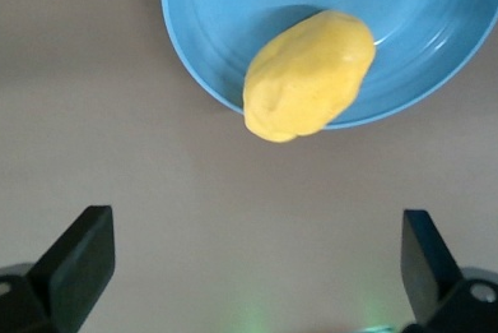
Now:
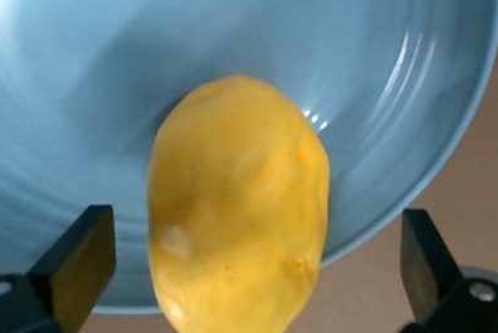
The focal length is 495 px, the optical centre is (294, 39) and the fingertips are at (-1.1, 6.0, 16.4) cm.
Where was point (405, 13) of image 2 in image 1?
[444, 7]
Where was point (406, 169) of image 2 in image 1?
[406, 92]
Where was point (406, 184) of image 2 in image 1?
[401, 101]
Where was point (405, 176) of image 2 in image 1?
[403, 96]
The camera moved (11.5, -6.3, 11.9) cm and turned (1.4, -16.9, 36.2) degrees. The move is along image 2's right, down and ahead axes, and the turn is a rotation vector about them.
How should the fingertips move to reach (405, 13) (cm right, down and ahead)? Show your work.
Same point in image 1: (444, 7)
Lens distortion: small
Without the rotation = (444, 7) rotated by (-1.4, 16.9, -36.2) degrees = (559, -127)
Parallax in x = 559 - 405 = 154 px
Pixels from centre = 559 - 294 = 265 px
Depth = (focal length * move right - pixels from centre * move ahead) / parallax = (495 * 11.5 - 265 * 11.9) / 154 = (5692.5 - 3153.5) / 154 = 2539 / 154 = 16.5 cm
Right of the camera = (x - centre x) * depth / focal length = (405 - 294) * 16.5 / 495 = 3.7 cm
Down from the camera = (y - centre y) * depth / focal length = (13 - 39) * 16.5 / 495 = -0.9 cm
Offset = (right, down, depth) - fingertips = (3.7, -0.9, 16.5) - (-1.1, 6.0, 16.4) = (4.8, -6.9, 0.1) cm
Between the fingers? no
